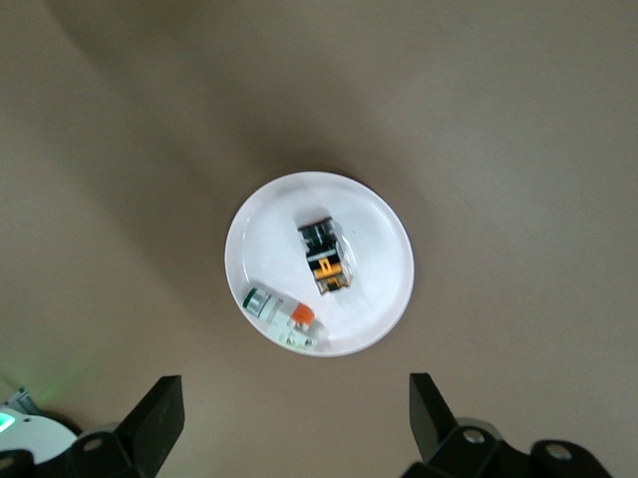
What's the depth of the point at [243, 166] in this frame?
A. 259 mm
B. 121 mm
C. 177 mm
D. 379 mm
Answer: D
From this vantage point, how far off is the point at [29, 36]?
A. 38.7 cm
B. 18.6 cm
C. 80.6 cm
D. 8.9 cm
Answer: A
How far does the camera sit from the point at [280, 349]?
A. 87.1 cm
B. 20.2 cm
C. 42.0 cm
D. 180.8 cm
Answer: C
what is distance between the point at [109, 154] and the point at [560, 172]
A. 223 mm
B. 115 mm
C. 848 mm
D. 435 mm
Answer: D
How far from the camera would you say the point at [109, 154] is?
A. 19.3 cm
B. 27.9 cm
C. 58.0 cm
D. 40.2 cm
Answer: D
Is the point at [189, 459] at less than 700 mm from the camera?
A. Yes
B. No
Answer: A
